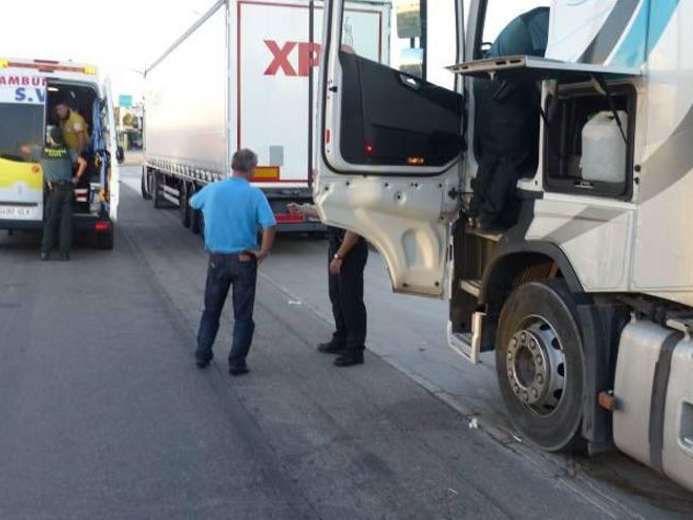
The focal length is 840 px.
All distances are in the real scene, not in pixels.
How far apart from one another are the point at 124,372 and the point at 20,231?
9610 millimetres

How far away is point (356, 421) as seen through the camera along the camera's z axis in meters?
5.38

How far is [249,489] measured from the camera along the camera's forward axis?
4.30 meters

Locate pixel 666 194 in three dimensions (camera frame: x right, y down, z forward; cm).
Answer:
(143, -29, 375)

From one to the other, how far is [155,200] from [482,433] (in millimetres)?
18843

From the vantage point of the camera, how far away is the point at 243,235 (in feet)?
20.8

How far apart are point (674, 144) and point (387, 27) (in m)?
6.88

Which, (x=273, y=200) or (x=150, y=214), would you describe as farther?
(x=150, y=214)

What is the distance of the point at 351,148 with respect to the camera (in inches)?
211

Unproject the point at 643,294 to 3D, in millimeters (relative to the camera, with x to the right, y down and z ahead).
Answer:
(1430, 167, 4033)

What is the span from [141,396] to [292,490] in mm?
1944

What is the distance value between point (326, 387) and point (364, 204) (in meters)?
1.48

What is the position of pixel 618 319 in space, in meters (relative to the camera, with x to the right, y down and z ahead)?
(1.36, 0.30, 4.17)

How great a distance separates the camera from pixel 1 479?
172 inches

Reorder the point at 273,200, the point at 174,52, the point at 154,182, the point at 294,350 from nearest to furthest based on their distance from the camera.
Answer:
the point at 294,350 < the point at 273,200 < the point at 174,52 < the point at 154,182

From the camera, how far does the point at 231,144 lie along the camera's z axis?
42.0 feet

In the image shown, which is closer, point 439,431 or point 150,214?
point 439,431

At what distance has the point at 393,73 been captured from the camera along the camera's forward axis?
533cm

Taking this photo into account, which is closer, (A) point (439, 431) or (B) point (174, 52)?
(A) point (439, 431)

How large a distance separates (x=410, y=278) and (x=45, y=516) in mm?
2776

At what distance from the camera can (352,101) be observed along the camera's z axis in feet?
17.3

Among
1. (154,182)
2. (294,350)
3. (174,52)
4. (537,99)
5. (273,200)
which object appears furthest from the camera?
(154,182)

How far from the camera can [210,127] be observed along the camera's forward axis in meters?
14.3
